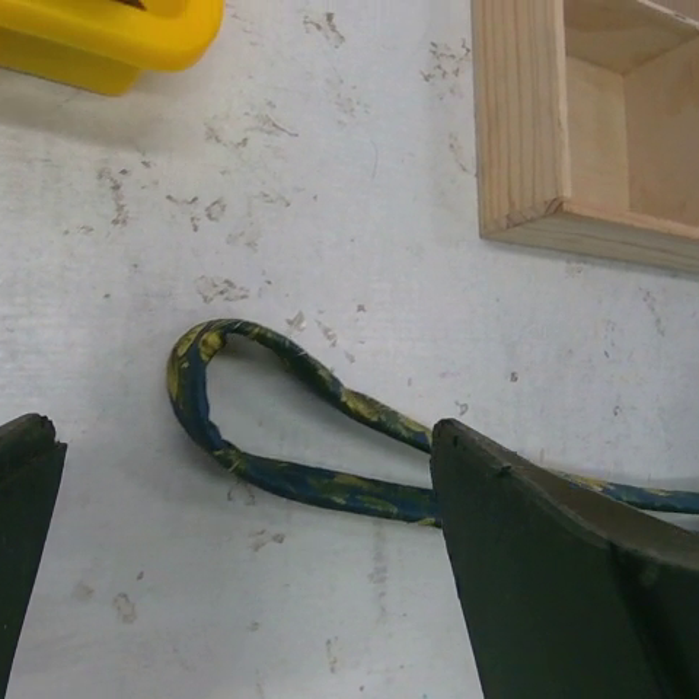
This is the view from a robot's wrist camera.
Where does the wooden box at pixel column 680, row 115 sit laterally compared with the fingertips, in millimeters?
Right by 226 millimeters
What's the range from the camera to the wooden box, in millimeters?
333 millimeters
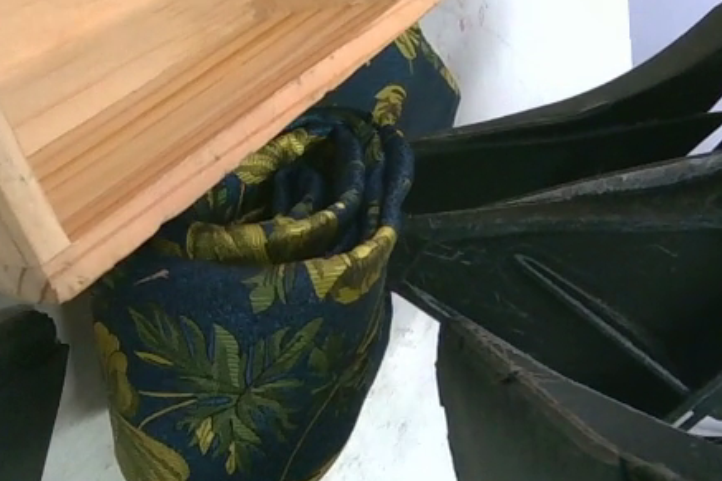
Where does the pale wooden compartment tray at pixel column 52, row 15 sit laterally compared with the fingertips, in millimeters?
Left by 40 millimeters
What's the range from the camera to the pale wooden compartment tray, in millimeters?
145 millimeters
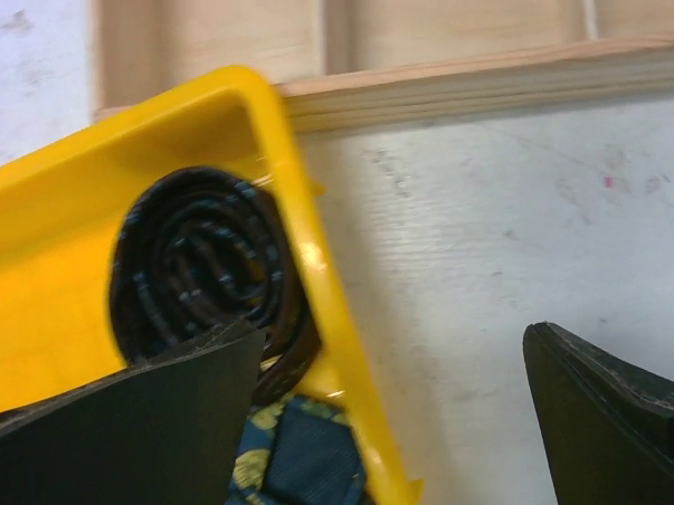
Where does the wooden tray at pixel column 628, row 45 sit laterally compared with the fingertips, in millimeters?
Right by 92 millimeters
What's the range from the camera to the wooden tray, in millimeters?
187 millimeters
